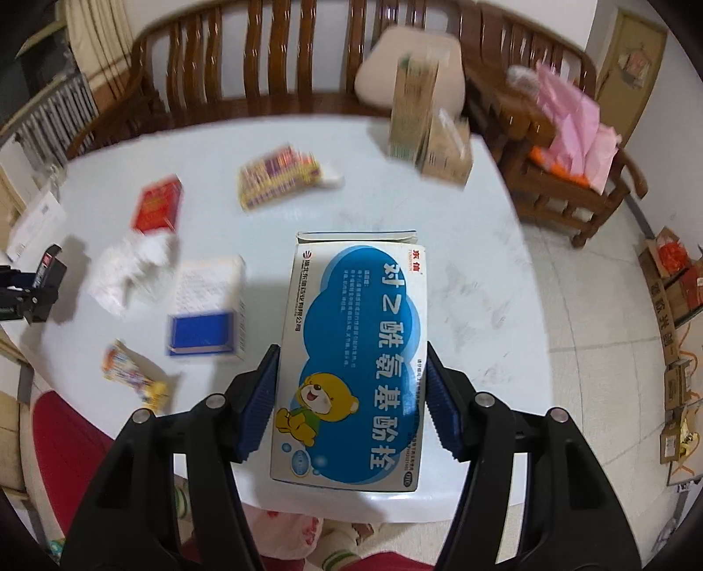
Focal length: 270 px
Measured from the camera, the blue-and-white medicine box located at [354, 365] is 97 mm away.
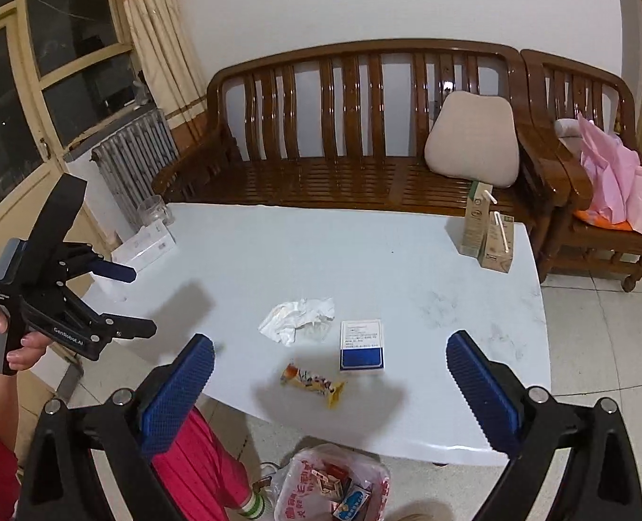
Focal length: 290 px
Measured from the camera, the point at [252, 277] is 558 mm away.
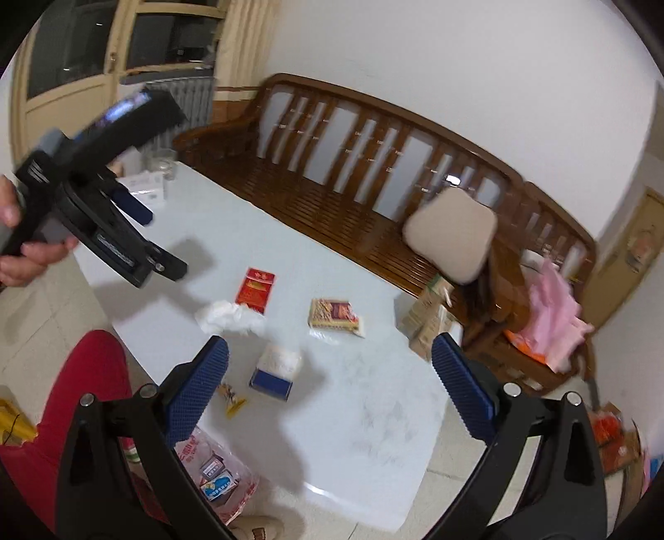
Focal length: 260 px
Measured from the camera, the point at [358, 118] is 1221 mm away.
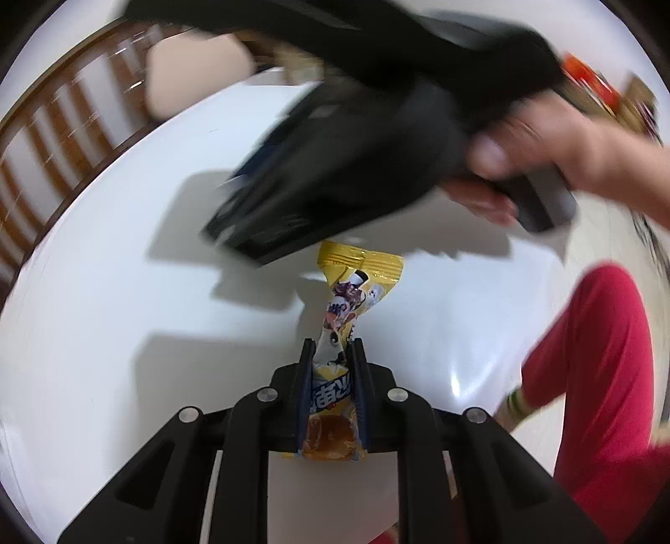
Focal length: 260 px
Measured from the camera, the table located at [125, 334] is 138 mm away.
